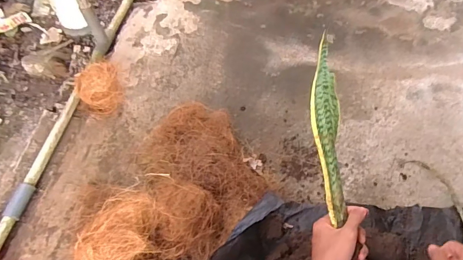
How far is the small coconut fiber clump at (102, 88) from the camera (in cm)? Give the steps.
Opposite edges: (100, 60), (100, 116)
Physical span ≈ 12.7 cm
Span in pixels = 116 - 60 = 56 px
Focal length ≈ 370 px
Depth = focal length * physical span / span in pixels = 370 * 12.7 / 56 = 83.9 cm
